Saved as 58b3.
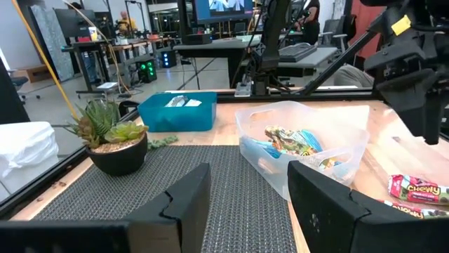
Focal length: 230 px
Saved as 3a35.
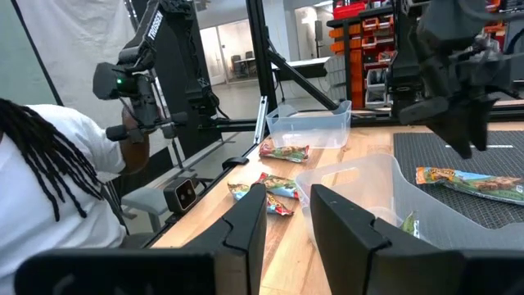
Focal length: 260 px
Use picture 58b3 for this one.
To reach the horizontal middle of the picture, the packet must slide left.
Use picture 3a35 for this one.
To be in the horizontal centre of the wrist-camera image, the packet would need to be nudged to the left.
